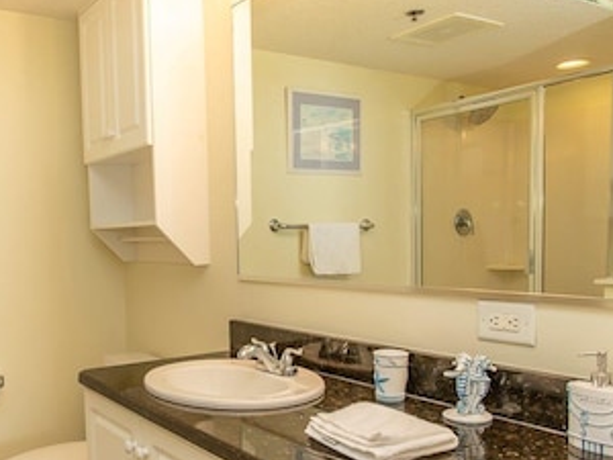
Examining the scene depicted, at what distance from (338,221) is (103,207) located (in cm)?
125

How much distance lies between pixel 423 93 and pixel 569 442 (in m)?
0.83

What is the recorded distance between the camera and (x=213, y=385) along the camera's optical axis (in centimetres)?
178

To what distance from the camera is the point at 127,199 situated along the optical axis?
2663mm

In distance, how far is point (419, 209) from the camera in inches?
62.3

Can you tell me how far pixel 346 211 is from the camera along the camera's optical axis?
1.78 meters

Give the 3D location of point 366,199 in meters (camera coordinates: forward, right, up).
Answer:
(1.72, 0.15, 0.08)

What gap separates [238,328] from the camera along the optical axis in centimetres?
206

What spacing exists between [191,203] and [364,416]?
122 cm

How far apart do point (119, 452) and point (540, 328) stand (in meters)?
1.06

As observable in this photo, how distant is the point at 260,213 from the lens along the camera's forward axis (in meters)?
2.05

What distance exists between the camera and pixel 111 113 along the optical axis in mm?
2339

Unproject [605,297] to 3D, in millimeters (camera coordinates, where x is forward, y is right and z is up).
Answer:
(1245, 537, -130)

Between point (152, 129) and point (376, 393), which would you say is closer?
point (376, 393)

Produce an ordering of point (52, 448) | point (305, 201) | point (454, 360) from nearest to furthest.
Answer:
point (454, 360)
point (305, 201)
point (52, 448)

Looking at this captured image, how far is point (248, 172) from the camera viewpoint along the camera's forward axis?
2088mm

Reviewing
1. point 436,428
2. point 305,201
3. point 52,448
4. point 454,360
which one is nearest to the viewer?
point 436,428

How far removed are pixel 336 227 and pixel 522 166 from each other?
1.81 feet

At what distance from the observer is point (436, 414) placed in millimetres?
1356

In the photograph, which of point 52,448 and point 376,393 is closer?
point 376,393

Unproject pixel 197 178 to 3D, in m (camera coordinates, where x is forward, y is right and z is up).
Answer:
(2.21, -0.40, 0.18)

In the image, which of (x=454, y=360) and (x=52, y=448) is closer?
(x=454, y=360)

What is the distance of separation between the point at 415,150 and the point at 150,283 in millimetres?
1485
